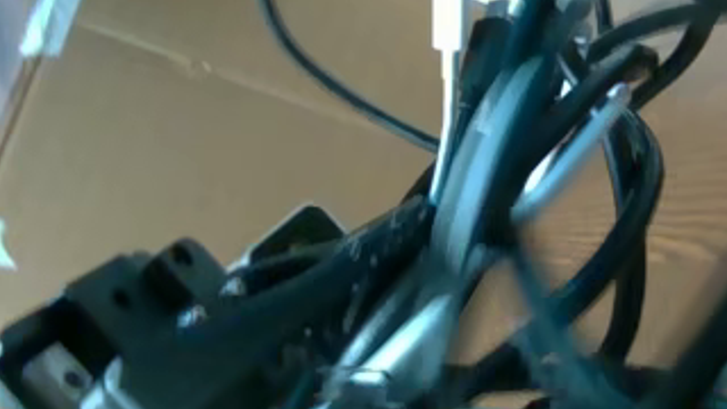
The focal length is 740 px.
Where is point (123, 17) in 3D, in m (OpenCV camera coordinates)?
(-0.295, -0.234, 0.950)

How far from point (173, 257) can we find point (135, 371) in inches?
2.30

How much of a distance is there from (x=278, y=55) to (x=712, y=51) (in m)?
0.565

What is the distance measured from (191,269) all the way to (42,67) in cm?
80.7

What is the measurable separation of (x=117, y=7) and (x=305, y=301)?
2.861ft

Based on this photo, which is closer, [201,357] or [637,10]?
[201,357]

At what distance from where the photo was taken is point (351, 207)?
967mm

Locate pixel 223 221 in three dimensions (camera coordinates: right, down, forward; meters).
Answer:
(-0.169, 0.020, 0.941)

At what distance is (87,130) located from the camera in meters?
0.931

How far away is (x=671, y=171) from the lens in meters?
0.574

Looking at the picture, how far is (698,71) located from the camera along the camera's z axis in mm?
581

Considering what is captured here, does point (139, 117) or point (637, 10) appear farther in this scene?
point (139, 117)

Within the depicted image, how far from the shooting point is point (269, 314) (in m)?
0.172

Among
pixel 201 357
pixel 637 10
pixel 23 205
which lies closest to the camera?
pixel 201 357

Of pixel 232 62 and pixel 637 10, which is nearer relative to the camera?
pixel 637 10

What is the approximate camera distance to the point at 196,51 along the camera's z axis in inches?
37.64

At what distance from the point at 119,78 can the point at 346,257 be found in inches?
33.02

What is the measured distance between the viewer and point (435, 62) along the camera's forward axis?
3.297 feet

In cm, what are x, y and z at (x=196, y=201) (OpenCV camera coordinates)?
(-20.1, -0.5, 94.0)

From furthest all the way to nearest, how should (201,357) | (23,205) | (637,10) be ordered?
(23,205) > (637,10) > (201,357)

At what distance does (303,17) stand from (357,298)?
0.854 meters

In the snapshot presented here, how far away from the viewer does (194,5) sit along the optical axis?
37.89 inches

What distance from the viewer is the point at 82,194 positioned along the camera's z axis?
3.030 ft
